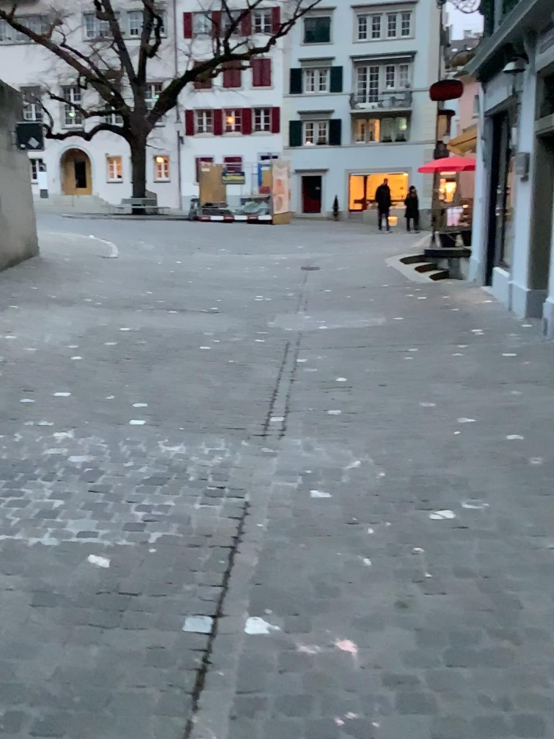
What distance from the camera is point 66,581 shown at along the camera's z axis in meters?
2.94

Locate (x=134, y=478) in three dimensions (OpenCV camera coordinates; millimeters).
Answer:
(-685, 522, 4011)

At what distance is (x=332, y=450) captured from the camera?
4449 millimetres

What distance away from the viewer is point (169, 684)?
2351 millimetres

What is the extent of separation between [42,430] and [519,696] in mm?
3234

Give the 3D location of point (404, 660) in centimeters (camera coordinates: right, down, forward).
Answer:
(36, 83, 244)

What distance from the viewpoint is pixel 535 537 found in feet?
10.6

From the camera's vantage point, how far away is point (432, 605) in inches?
108

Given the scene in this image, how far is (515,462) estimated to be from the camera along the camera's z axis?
13.5 ft

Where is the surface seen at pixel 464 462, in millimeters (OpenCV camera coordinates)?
(910, 453, 4156)

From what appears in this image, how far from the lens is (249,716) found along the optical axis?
221 cm

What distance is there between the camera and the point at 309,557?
10.4 feet

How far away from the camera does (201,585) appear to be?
2.94m
